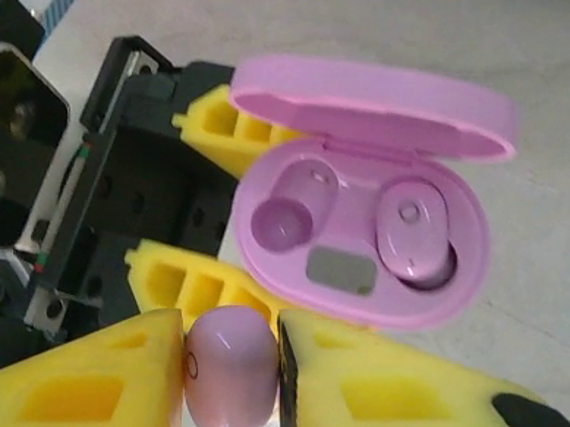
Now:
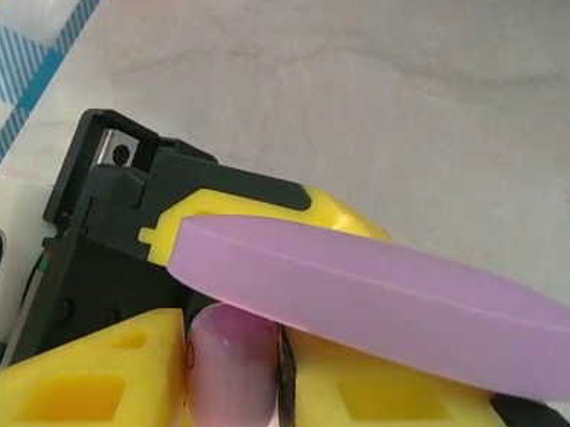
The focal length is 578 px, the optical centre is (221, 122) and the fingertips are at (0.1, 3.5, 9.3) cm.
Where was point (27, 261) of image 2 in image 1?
[69, 152]
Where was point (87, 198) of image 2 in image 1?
[124, 97]
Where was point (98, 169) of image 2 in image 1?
[132, 77]
